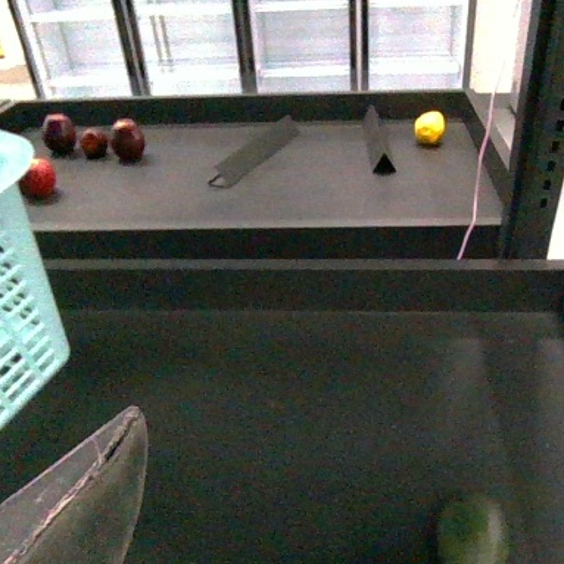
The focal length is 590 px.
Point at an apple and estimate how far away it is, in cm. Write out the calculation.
Position in the image: (127, 140)
Edge pixels: (128, 118), (128, 161)
Span in the image = 161 − 118 = 43 px
Real span ≈ 9.0 cm
Depth = focal length × real span ÷ span in the image = 590 × 9.0 ÷ 43 = 123.5 cm
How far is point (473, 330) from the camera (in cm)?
77.4
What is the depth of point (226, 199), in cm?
110.1
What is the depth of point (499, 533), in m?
0.477
